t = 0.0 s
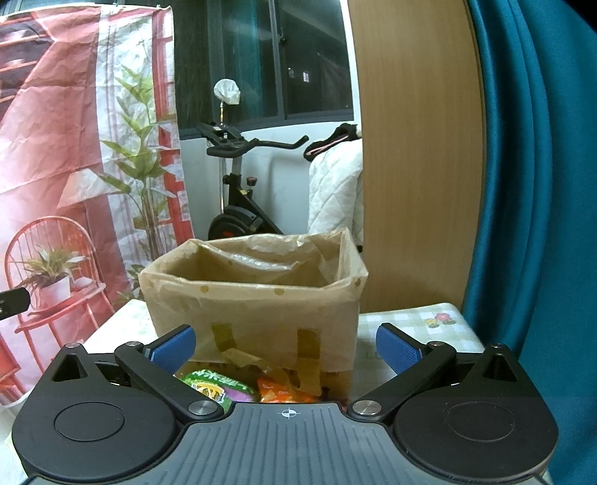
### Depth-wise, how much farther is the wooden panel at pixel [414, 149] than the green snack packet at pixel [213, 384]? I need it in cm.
28.2 centimetres

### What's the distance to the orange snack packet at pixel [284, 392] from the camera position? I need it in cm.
34.1 centimetres

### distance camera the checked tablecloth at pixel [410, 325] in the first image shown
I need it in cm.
57.6 centimetres

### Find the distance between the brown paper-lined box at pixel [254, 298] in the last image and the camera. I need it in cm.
31.7 centimetres

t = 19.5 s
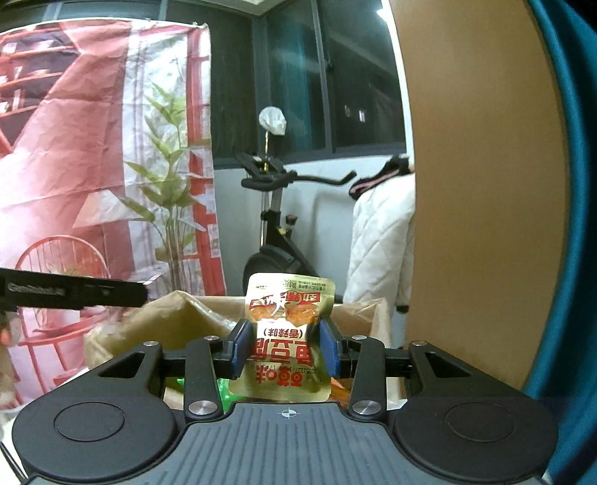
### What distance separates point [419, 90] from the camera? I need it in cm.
42.1 centimetres

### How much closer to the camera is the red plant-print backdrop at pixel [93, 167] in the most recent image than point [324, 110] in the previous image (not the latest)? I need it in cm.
62.1 centimetres

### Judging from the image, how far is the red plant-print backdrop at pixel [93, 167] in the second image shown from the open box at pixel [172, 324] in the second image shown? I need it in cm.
81.0 centimetres

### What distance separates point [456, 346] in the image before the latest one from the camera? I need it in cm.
48.5 centimetres

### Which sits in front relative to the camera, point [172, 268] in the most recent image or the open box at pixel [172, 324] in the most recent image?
the open box at pixel [172, 324] in the most recent image

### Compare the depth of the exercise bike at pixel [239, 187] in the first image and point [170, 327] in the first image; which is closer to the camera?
point [170, 327] in the first image

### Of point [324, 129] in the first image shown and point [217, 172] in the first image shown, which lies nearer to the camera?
point [324, 129] in the first image shown

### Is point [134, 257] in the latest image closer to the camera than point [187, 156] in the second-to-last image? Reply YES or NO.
YES

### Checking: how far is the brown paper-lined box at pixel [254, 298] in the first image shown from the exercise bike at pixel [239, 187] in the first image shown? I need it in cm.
121.6 centimetres

